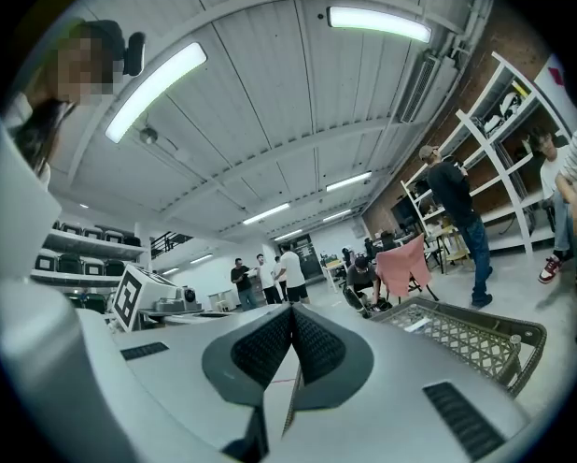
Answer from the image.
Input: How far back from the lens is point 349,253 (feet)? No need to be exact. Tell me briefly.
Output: Point 349,253 sits about 14 ft away.
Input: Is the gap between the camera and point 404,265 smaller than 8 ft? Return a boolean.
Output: true
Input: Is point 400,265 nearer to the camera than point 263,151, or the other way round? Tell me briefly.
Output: Looks like point 400,265.
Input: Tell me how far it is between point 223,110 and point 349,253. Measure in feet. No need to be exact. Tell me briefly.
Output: Roughly 15 ft.
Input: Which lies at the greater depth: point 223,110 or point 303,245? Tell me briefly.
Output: Point 303,245.
